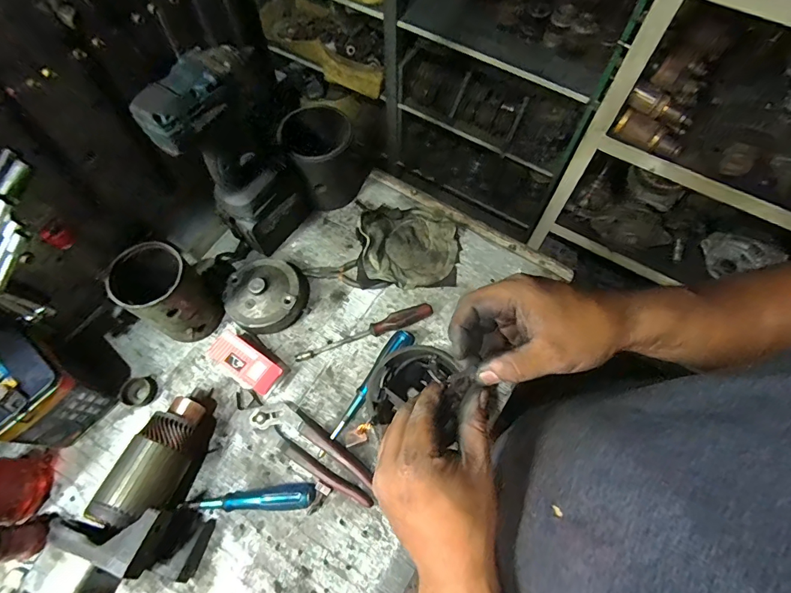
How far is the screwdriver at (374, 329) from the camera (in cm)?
59.8
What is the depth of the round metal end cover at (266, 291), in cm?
60.6
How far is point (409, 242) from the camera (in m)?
0.628
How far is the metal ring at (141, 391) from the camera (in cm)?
57.0
